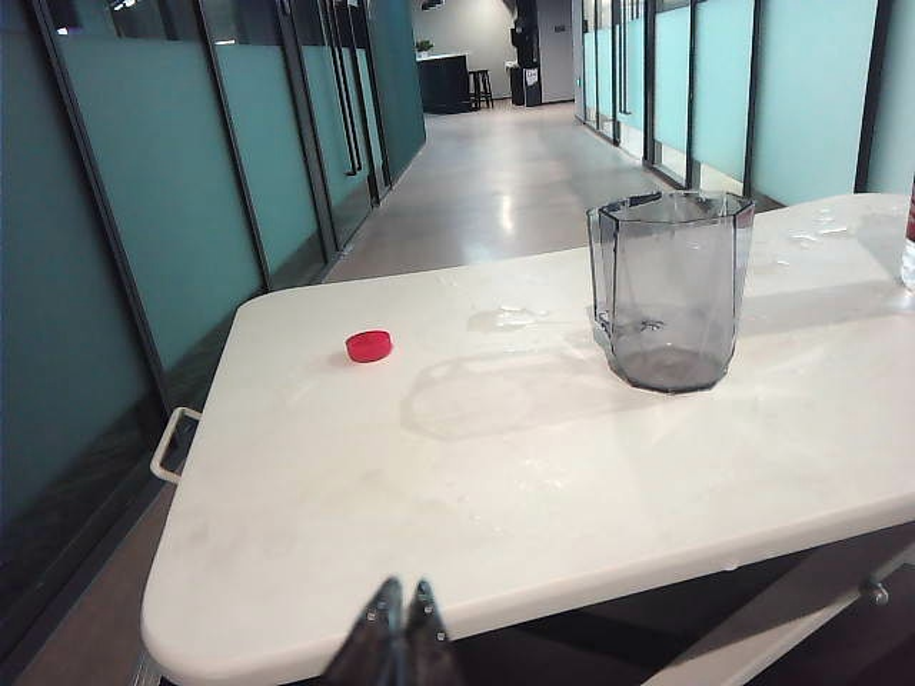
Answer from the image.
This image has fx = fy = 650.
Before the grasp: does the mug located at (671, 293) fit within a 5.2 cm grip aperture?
no
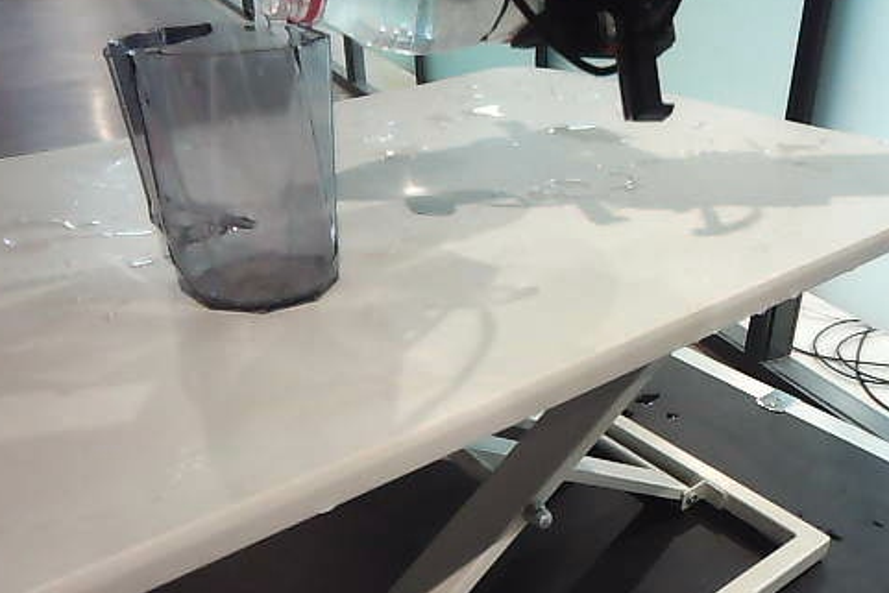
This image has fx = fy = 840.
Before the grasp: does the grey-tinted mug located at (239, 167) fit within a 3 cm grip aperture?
no
